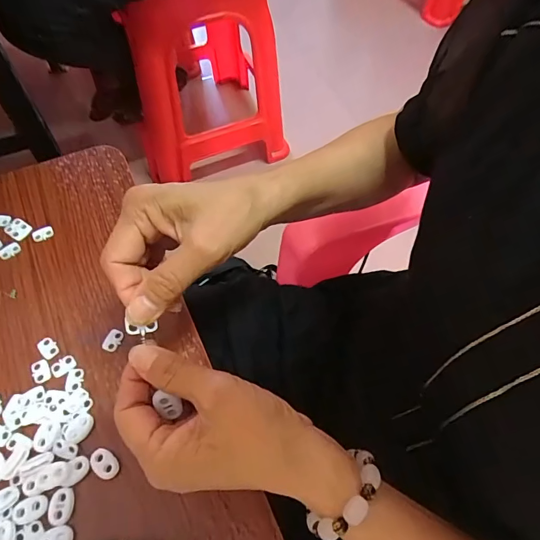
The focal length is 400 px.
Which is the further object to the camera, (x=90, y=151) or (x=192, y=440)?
(x=90, y=151)

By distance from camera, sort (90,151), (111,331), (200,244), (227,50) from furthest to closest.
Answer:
(227,50) > (90,151) > (111,331) > (200,244)

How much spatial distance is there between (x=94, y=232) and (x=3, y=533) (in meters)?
0.250

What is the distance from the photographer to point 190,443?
8.37 inches

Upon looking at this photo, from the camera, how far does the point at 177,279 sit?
236 mm

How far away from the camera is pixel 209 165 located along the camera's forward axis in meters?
1.149

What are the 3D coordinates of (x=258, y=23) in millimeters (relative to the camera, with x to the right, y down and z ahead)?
(-25, -563, 923)

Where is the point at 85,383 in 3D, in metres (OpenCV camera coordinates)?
(-0.148, 0.091, 0.324)

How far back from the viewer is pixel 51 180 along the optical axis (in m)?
0.431

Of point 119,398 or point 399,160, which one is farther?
point 399,160

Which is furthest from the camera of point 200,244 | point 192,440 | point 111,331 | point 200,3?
point 200,3

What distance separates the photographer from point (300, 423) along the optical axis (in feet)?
0.710

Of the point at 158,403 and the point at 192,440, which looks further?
the point at 158,403

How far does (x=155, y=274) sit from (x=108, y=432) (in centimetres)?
15.2

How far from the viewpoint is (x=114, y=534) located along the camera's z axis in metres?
0.280

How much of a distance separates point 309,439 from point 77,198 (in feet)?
1.131

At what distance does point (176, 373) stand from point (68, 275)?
0.211 metres

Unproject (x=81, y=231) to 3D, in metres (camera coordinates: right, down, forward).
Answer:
(-0.189, -0.038, 0.405)

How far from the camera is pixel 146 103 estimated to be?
0.886 metres

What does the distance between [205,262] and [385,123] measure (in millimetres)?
246

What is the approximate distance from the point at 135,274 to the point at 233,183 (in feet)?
0.277

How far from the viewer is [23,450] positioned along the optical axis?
0.973 feet

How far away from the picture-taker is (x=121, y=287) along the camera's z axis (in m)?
0.244
